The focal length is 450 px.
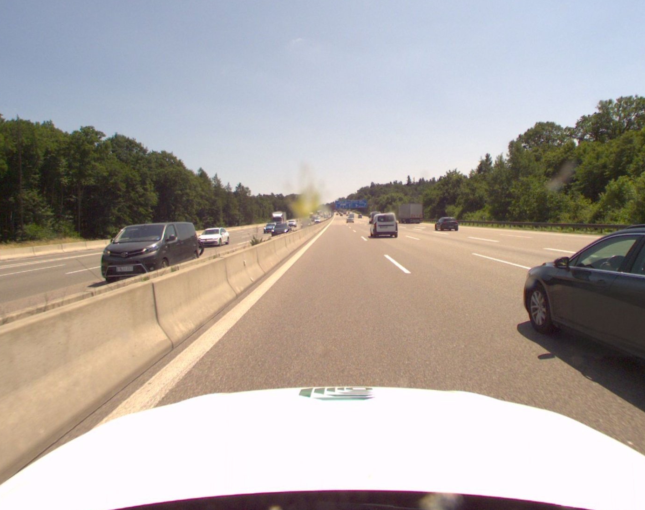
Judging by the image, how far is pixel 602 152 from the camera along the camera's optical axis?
61.7 metres

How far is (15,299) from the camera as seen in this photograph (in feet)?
40.7

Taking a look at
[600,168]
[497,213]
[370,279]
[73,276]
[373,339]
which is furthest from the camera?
[497,213]

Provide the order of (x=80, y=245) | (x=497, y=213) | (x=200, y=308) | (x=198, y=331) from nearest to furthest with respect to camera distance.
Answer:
(x=198, y=331) < (x=200, y=308) < (x=80, y=245) < (x=497, y=213)

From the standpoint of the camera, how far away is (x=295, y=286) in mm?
10345

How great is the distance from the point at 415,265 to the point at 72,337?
11.4m

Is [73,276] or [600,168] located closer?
[73,276]

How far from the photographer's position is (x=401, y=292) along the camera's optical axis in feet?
30.2

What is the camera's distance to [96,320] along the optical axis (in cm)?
423

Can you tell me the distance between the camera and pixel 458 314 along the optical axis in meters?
7.07

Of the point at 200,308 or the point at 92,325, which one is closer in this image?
the point at 92,325

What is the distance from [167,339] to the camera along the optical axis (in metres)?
5.53

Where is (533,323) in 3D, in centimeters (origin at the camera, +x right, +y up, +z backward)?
(294, -93, -635)

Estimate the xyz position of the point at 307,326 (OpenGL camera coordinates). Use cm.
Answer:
(-20, -98, -651)

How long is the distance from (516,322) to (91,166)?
284 feet

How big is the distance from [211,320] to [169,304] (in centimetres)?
111

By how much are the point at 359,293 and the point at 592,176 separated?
65.3 meters

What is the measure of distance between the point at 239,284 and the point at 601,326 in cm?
677

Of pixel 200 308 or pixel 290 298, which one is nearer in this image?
pixel 200 308

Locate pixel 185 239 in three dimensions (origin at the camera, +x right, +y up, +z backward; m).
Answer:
(-5.13, 0.60, -17.01)

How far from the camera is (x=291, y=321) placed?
6857 millimetres

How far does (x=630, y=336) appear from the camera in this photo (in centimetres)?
410

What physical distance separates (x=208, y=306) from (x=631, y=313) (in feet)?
18.4
